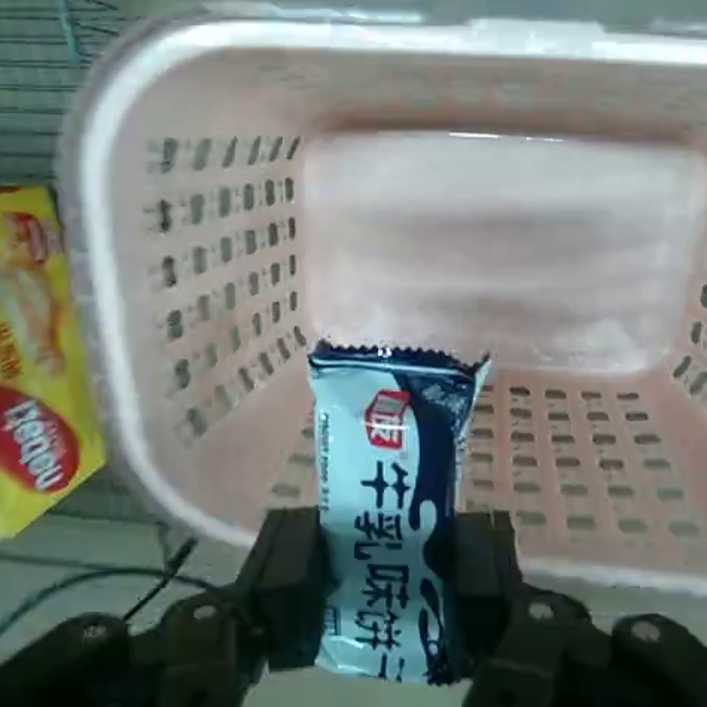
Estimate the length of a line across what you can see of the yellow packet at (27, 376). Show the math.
Actual size ≈ 20.8 cm
Edges: (27, 186), (27, 526)
Apparent size = 526 - 186 = 340 px
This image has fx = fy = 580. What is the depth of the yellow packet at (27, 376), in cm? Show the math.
Depth = focal length × actual size / apparent size = 580 × 20.8 / 340 = 35.5 cm
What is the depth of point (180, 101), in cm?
19.3
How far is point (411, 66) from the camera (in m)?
0.182
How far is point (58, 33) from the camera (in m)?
0.331
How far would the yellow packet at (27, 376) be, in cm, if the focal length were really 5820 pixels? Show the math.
Depth = focal length × actual size / apparent size = 5820 × 20.8 / 340 = 356.0 cm
